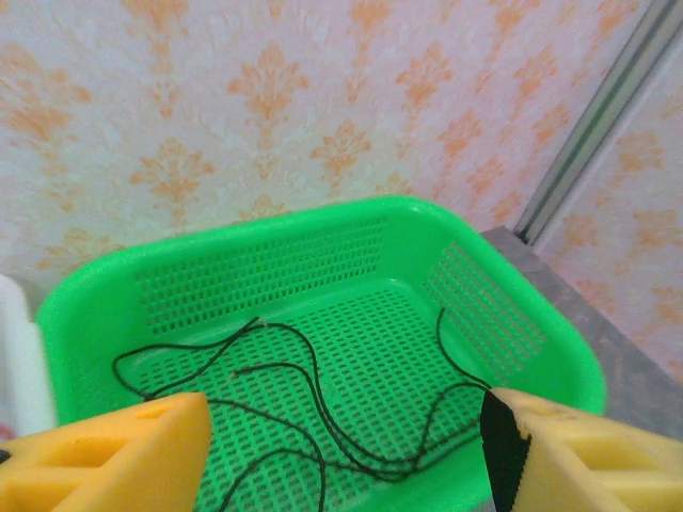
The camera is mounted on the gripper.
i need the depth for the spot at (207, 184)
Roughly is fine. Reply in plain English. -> The spot at (207, 184) lies at roughly 33 cm from the camera.
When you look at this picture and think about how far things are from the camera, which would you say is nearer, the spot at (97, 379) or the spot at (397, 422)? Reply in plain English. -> The nearer to the camera, of the spot at (97, 379) and the spot at (397, 422), is the spot at (97, 379).
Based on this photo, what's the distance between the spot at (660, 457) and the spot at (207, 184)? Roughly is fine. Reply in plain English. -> The real-world distance between the spot at (660, 457) and the spot at (207, 184) is approximately 32 cm.
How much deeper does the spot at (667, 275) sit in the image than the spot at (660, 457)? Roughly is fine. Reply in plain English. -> Behind the spot at (660, 457), at a greater camera distance, sits the spot at (667, 275), by 43 cm.
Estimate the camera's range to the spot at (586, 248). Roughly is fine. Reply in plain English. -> In this image, the depth of the spot at (586, 248) is roughly 57 cm.
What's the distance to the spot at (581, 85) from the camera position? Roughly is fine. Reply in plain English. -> In camera coordinates, the spot at (581, 85) has a depth of 47 cm.
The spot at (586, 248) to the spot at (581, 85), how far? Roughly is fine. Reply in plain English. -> Taking depth into account, the spot at (586, 248) and the spot at (581, 85) are 22 cm apart.
